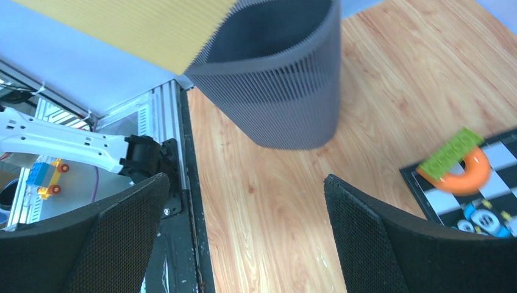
Lengthwise, the green brick comes in at around 9.7 centimeters.
Of the pair the chessboard and the large grey container, the one farther out is the chessboard.
The camera depth at the green brick is 40.9 centimeters.
